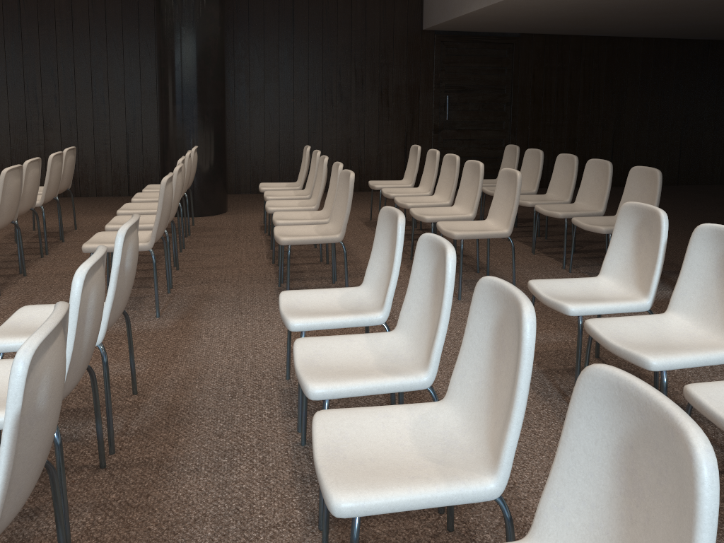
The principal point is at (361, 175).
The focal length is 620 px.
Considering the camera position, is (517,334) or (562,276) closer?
(517,334)

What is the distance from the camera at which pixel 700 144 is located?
34.7 ft

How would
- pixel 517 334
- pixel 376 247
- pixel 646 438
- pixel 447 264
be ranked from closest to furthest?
pixel 646 438 < pixel 517 334 < pixel 447 264 < pixel 376 247

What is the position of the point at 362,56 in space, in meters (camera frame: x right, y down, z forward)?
(0.01, -1.77, 9.25)

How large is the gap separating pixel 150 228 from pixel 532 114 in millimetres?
6989

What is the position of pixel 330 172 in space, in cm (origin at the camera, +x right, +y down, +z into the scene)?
(-48, -6, 936)

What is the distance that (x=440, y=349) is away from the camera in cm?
209

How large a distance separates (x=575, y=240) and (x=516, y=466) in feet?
13.9

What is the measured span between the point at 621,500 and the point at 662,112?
10.4 m

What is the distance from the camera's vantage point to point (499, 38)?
963 centimetres

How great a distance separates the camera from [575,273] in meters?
5.09

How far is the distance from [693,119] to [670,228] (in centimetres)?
440

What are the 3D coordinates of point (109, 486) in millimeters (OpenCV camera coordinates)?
(-910, 1123, 2238)

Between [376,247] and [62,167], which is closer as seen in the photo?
[376,247]

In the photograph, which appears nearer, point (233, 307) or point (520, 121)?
point (233, 307)

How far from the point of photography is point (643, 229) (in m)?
3.09

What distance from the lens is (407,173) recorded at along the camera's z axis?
7.14 meters

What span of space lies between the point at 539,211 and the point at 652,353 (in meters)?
3.26

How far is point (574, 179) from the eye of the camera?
229 inches

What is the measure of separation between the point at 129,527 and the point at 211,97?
571cm

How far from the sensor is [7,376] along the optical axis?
2089mm

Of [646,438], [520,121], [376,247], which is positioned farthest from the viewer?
[520,121]

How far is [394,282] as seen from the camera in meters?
2.68
